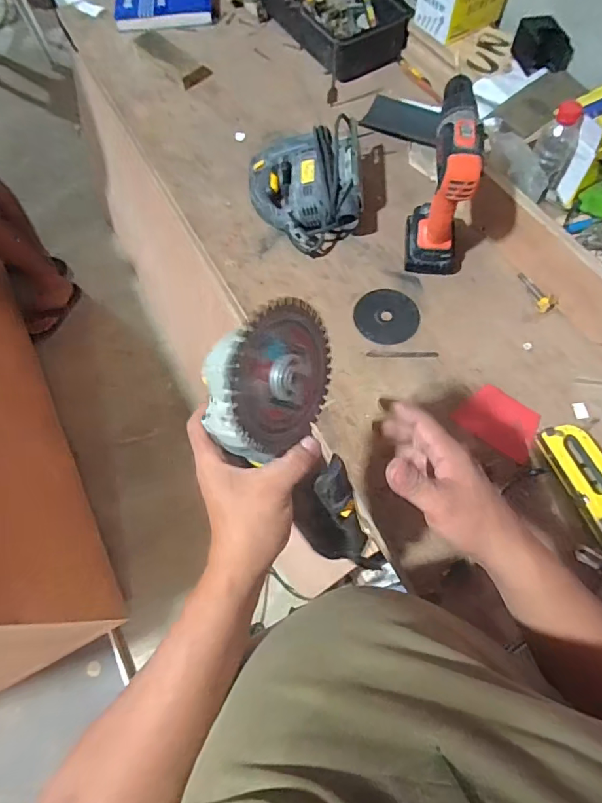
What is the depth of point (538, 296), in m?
0.722
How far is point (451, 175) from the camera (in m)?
0.641
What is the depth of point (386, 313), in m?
0.731
